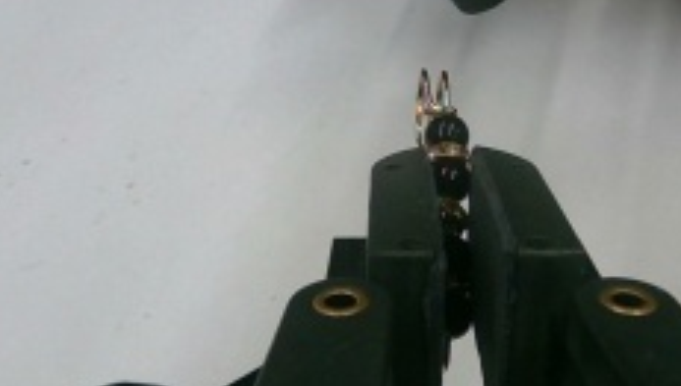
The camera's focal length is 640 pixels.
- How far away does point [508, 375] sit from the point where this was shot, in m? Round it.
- ~0.08 meters
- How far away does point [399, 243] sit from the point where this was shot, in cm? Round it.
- ~8 centimeters
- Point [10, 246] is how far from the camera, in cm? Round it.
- ~24 centimeters
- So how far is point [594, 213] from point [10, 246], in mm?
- ~206 millimeters
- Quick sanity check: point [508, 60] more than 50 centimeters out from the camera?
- no
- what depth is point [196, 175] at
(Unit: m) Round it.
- ~0.25 meters
